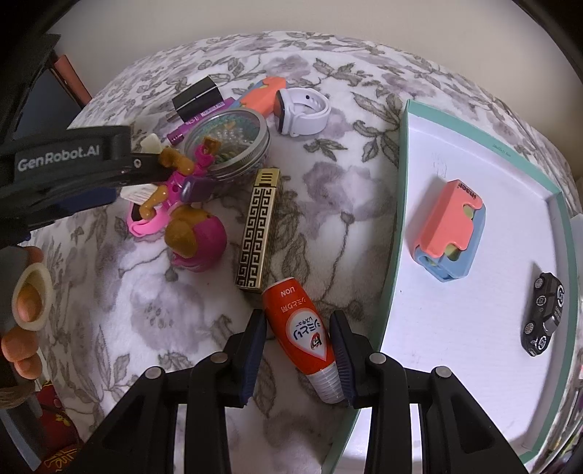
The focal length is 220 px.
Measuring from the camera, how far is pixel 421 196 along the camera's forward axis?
0.144 meters

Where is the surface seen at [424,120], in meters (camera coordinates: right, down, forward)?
(0.118, -0.124, 0.152)

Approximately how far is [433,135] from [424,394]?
8.25 inches

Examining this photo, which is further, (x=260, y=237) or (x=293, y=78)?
(x=293, y=78)

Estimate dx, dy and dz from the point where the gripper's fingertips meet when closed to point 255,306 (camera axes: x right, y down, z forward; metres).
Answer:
(-0.026, -0.006, 0.006)

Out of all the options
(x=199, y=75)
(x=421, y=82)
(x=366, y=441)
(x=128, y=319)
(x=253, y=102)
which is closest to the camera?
(x=366, y=441)

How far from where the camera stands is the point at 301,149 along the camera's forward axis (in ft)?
0.548

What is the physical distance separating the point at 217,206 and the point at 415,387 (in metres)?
0.163

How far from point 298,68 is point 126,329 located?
0.336m

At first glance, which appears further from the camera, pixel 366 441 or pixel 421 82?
pixel 421 82

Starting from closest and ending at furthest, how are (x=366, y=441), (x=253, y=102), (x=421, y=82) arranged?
(x=366, y=441) < (x=253, y=102) < (x=421, y=82)

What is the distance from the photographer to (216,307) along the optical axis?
13.7 cm

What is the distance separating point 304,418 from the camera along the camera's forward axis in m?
0.112

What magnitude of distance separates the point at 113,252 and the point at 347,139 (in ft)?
0.761

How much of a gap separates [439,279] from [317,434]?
0.127 meters

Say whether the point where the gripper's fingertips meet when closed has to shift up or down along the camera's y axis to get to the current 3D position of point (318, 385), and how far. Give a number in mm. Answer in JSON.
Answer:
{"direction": "down", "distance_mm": 33}

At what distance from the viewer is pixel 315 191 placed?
0.154 meters

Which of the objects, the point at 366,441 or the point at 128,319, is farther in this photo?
the point at 128,319

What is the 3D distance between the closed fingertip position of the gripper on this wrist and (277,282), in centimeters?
2.8

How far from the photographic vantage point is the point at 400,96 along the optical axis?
184mm

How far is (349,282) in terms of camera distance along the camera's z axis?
0.441ft

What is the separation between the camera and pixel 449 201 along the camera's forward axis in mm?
119

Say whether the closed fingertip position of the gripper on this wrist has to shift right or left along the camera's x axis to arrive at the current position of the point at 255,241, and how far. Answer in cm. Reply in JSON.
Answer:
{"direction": "left", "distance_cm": 2.4}

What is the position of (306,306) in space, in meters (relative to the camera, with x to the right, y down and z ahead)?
(0.006, 0.025, 0.113)

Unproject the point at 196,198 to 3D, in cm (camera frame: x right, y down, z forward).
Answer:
(-5.9, -3.5, 12.2)

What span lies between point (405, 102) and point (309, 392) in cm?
28.0

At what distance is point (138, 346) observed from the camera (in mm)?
132
